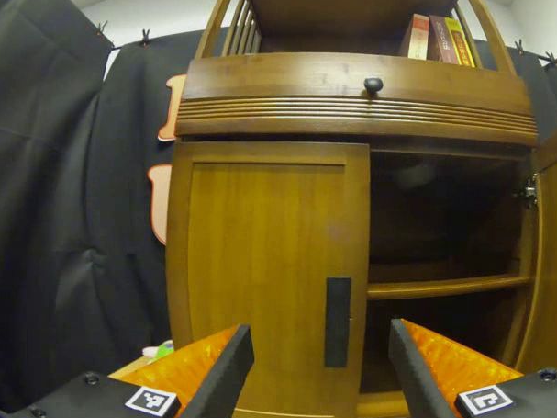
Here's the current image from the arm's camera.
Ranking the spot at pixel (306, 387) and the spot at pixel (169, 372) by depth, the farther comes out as the spot at pixel (306, 387).
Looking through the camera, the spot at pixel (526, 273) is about 32.1 cm away.
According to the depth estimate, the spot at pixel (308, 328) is 36.2 cm from the camera.
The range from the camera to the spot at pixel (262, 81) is 38.8 cm.
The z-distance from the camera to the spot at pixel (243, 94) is 38.9 cm.
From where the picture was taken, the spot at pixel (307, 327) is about 36.3 cm away.
